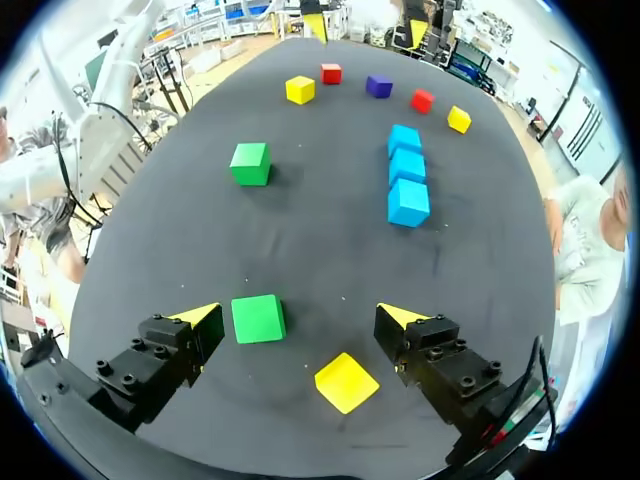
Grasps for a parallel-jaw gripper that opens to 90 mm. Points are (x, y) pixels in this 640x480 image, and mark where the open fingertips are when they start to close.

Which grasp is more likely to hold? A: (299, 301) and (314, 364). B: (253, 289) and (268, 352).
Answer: B

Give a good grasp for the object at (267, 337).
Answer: [[230, 323], [299, 315]]

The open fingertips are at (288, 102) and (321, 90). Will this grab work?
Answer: Yes

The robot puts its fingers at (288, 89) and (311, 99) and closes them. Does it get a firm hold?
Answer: Yes

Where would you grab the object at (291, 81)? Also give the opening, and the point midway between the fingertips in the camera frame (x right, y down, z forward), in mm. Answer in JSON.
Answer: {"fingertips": [[278, 98], [321, 90]], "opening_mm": 66, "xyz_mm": [-9, -202, 260]}

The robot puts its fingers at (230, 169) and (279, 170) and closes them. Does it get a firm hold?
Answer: Yes

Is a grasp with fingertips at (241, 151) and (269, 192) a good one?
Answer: Yes

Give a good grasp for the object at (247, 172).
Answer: [[231, 159], [279, 182]]

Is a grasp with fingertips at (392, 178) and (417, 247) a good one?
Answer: No

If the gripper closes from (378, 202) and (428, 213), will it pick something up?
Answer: Yes

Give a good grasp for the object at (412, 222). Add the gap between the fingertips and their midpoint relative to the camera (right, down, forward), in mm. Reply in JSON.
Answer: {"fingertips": [[367, 200], [437, 220]], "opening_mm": 74, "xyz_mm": [90, -21, 179]}

